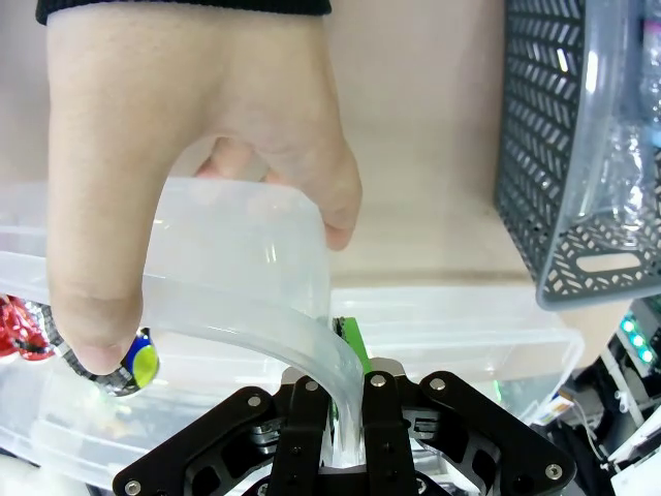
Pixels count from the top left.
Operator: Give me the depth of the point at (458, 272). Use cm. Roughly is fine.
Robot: 38 centimetres.
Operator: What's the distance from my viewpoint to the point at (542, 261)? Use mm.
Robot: It's 237 millimetres away.
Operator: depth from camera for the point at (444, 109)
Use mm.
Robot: That's 283 millimetres.
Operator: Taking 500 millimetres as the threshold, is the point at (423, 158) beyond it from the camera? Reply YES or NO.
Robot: NO
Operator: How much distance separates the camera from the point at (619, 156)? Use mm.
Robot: Around 297 millimetres.
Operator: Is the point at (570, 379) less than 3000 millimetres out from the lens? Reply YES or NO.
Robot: YES
